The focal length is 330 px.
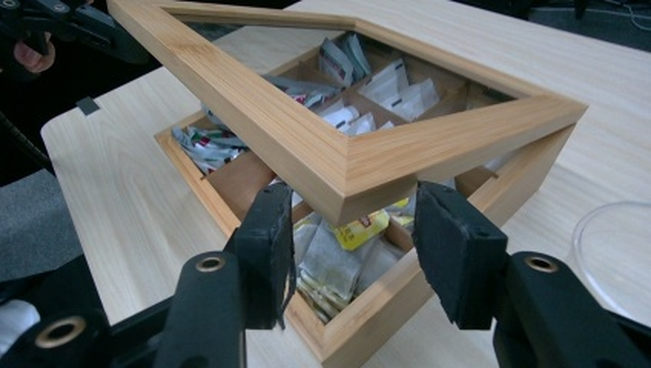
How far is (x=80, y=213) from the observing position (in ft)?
1.10

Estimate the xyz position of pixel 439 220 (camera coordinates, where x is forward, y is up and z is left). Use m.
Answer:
(0.080, -0.009, -0.028)

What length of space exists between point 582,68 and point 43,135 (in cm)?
67.2

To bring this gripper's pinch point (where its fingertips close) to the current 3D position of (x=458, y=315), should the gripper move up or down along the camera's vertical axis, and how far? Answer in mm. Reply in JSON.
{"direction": "down", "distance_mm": 23}

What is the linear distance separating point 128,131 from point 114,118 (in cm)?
4.2

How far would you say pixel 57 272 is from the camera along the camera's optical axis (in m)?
0.36

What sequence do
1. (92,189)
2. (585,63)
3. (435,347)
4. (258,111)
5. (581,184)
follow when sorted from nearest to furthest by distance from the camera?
1. (258,111)
2. (435,347)
3. (581,184)
4. (92,189)
5. (585,63)

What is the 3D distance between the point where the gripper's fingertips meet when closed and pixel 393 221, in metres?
0.09

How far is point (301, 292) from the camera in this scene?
0.18 m

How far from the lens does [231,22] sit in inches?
10.00

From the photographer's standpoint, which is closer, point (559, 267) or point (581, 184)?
point (559, 267)

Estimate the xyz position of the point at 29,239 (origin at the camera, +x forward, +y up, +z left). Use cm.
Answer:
(113.9, -19.5, 101.4)

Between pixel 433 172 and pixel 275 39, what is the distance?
0.734 ft

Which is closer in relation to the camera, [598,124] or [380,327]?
[380,327]

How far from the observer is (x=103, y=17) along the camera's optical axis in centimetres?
20.0

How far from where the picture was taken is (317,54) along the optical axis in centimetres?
31.0

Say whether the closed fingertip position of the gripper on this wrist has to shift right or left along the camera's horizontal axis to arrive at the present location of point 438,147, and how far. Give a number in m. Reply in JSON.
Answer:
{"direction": "right", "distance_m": 0.031}

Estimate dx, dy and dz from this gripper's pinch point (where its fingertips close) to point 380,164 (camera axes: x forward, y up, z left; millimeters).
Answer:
(-15, 12, -7)

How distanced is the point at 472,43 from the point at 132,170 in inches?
17.76

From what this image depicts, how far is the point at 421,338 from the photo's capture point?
8.70 inches

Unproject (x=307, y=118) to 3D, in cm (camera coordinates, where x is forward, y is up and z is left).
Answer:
(11.7, 2.3, 0.6)

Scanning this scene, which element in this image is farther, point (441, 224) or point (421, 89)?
point (421, 89)

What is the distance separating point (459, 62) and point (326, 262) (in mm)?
201

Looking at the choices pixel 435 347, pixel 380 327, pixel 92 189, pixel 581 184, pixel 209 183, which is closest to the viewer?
pixel 380 327

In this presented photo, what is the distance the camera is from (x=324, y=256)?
205mm

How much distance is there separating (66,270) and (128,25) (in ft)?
0.97

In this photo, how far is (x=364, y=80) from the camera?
0.950ft
